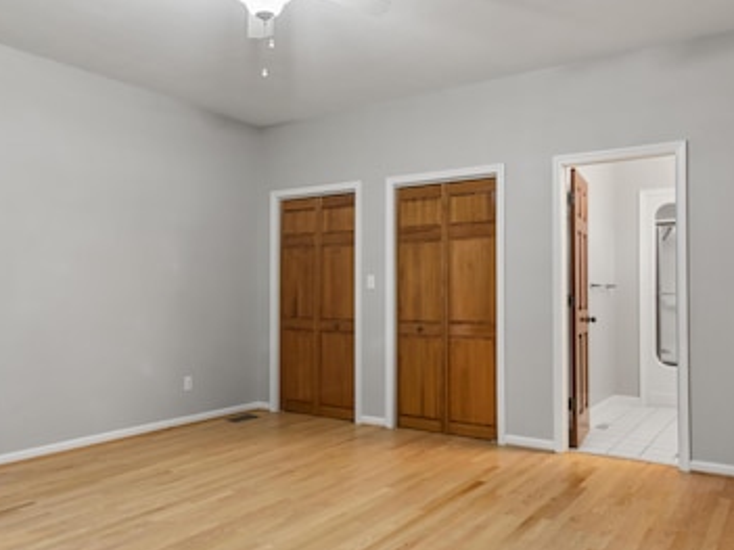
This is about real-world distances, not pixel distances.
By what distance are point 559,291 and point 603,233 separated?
2589 millimetres

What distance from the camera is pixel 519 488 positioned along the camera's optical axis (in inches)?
140

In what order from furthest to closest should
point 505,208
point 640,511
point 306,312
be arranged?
point 306,312, point 505,208, point 640,511

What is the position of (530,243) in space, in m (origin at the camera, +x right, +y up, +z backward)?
(1.19, 0.21, -4.69)

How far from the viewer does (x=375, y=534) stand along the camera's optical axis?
2811 millimetres

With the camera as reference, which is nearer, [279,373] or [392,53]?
[392,53]

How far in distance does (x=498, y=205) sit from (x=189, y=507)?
10.0 feet

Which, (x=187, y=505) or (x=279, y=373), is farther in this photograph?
(x=279, y=373)

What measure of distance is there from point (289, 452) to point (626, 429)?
2.94 meters

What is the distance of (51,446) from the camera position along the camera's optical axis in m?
4.35

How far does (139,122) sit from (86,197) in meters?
0.79

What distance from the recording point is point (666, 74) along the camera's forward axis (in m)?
4.24

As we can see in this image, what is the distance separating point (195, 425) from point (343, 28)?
11.0ft

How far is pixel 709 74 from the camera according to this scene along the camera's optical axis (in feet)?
13.4

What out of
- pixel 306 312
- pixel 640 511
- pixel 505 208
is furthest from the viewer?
pixel 306 312

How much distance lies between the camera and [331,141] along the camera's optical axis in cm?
578

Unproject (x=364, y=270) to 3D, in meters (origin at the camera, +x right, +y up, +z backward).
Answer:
(-0.02, 0.02, -5.51)

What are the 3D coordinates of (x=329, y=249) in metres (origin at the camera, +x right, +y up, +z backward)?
(-0.34, 0.21, -5.77)

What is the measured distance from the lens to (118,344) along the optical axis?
16.0ft

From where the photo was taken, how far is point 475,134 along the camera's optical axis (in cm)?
499

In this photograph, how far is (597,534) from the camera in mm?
2830

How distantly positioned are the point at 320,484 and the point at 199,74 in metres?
3.08

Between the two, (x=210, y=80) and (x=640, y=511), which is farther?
(x=210, y=80)
